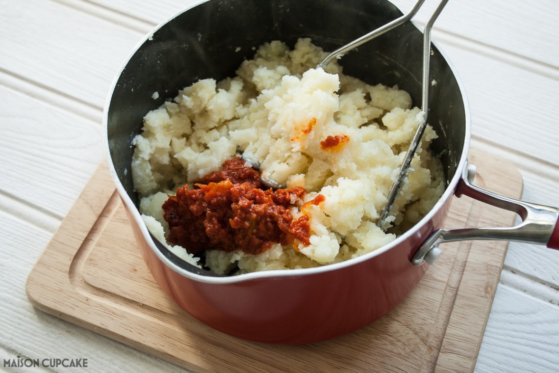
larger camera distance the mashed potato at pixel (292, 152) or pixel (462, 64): Pixel (462, 64).
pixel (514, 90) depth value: 21.1 inches.
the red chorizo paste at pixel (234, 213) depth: 16.6 inches.
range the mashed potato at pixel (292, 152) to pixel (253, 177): 1.1 inches.
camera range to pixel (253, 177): 17.7 inches.
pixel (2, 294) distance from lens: 18.4 inches.
